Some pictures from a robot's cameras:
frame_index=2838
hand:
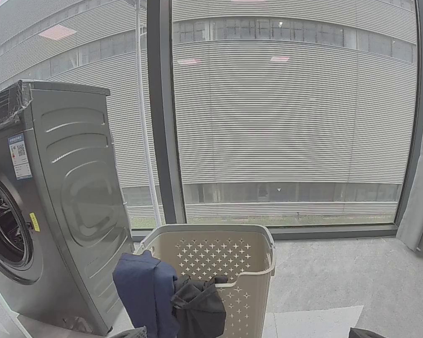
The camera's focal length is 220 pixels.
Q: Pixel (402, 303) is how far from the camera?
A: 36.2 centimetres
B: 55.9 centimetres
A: B
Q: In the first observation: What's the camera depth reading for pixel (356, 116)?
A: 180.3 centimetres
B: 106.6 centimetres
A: B
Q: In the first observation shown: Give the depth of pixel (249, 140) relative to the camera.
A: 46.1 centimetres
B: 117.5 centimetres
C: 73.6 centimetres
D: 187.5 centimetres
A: B
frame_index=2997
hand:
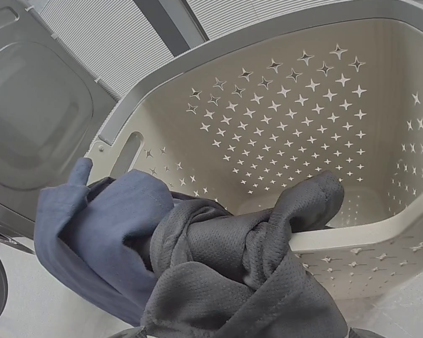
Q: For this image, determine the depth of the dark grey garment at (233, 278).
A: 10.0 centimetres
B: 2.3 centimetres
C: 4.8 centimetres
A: A
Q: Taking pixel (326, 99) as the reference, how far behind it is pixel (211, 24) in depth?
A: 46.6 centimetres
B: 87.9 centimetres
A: A
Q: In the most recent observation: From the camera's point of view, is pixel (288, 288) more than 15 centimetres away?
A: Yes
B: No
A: B
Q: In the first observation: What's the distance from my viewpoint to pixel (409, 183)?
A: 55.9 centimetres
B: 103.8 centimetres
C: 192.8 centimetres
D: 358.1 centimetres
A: B
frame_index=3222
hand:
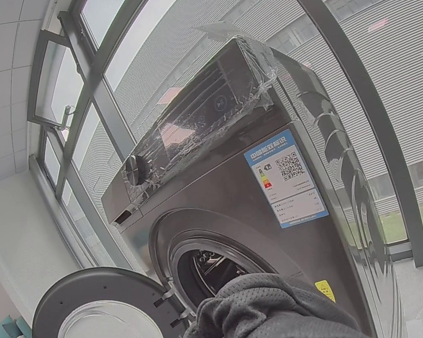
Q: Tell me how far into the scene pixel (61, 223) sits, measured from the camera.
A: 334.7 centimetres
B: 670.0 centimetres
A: A
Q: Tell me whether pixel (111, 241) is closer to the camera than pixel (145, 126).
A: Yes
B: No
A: B
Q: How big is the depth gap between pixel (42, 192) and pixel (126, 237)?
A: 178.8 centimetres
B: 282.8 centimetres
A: B
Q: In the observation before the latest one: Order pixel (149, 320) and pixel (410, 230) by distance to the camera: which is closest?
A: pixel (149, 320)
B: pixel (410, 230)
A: B
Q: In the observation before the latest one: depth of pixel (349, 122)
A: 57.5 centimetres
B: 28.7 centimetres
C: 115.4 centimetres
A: B
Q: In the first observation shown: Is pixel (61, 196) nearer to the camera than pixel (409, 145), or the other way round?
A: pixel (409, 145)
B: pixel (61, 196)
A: B
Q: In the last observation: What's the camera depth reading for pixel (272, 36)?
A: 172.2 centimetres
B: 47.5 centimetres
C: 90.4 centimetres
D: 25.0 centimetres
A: C
